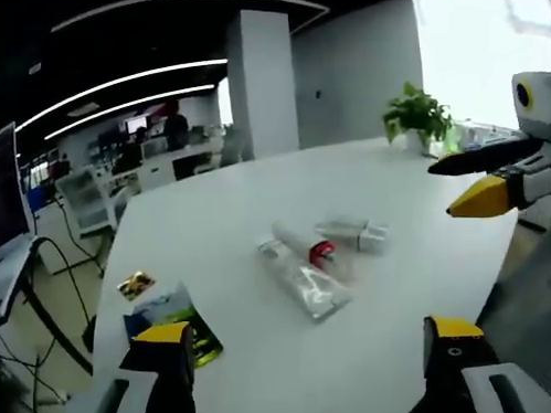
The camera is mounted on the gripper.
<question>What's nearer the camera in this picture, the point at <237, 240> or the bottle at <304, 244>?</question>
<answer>bottle at <304, 244></answer>
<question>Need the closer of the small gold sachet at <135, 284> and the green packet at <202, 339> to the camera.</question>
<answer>green packet</answer>
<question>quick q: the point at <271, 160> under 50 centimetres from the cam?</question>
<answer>No</answer>
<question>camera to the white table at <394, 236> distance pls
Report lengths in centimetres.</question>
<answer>37.4</answer>
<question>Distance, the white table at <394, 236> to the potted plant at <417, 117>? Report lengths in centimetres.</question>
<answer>92.2</answer>
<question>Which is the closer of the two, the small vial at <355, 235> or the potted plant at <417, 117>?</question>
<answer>small vial</answer>
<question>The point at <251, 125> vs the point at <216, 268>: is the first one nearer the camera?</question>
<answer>No</answer>
